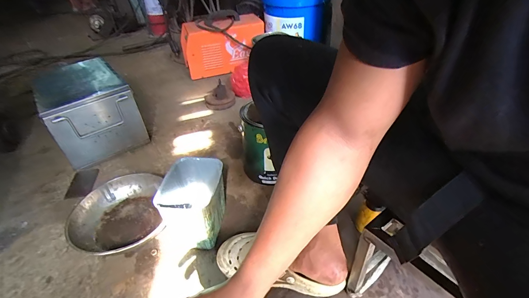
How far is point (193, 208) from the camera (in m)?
0.610
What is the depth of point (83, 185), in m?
0.909
